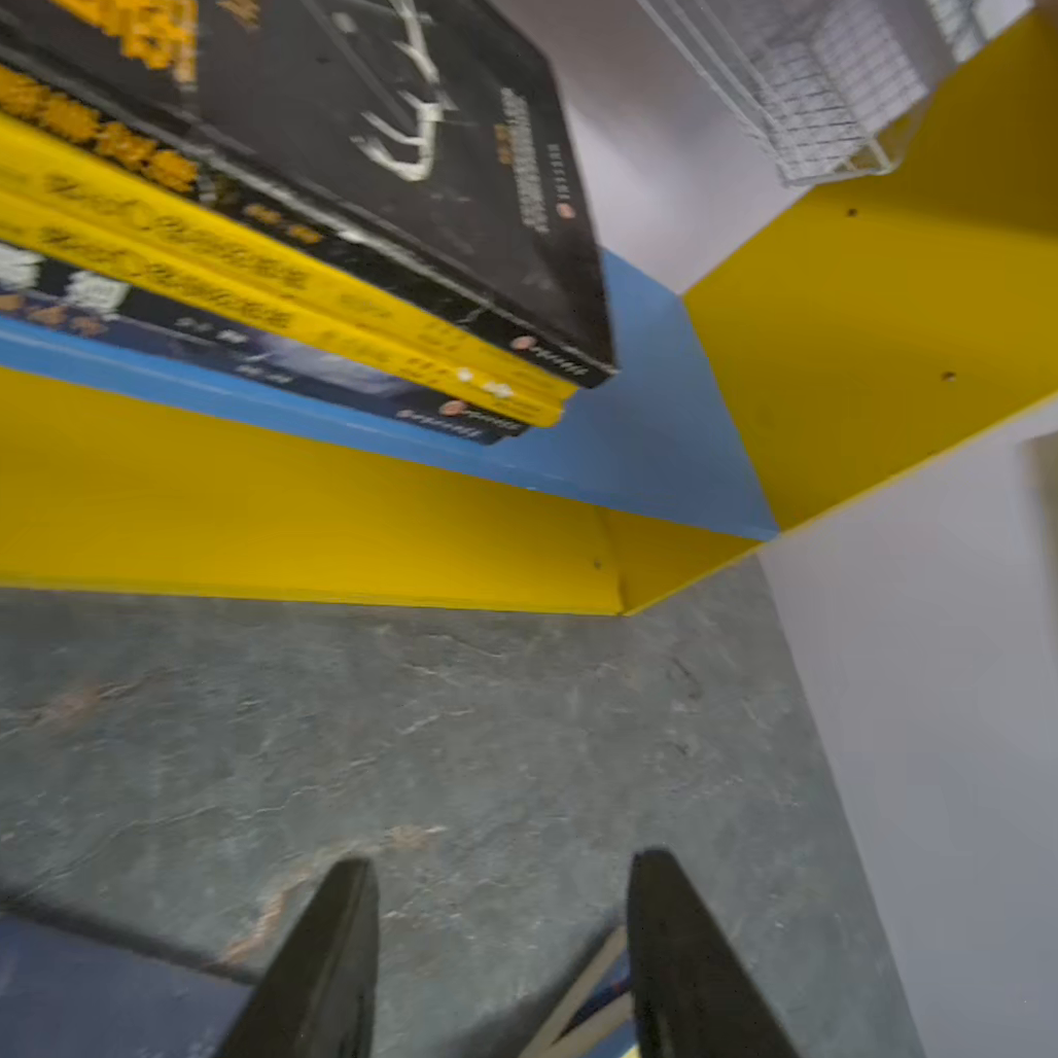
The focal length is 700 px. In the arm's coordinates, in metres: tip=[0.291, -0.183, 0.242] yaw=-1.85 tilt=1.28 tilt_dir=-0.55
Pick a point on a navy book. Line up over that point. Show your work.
Navy book: at (70, 1030)
Spot straight below the gripper: (19, 1045)
Gap right in the picture ~ 0.014 m
Gap up in the picture ~ 0.004 m
Picture right, in the arm's axes = (cos(yaw), sin(yaw)) = (cos(-1.85), sin(-1.85)) = (-0.276, -0.961)
Picture up, in the arm's axes = (-sin(yaw), cos(yaw)) = (0.961, -0.276)
Move = gap right * picture right + gap up * picture up = 0.014 * (-0.276, -0.961) + 0.004 * (0.961, -0.276) = (0.000, -0.015) m
New position = tip + move = (0.291, -0.183) + (0.000, -0.015) = (0.291, -0.198) m
Distance to move = sqrt(0.000**2 + (-0.015)**2) = 0.015 m
Lined up before moving (within 0.02 m)? 0.015 < 0.02, so yes
